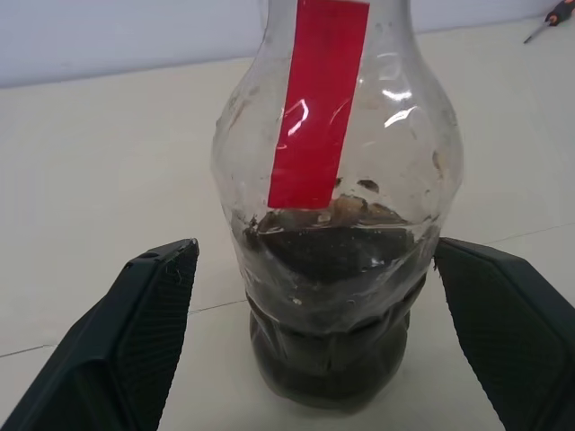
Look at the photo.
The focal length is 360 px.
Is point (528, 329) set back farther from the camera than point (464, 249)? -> No.
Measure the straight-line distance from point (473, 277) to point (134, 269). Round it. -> 0.08 meters.
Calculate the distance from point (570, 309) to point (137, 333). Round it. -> 0.08 meters.
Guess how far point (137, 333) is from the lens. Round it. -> 0.06 meters.
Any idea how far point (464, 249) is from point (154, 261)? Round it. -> 0.07 meters.
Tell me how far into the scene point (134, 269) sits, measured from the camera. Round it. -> 0.08 meters.
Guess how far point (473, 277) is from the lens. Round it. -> 0.08 meters.
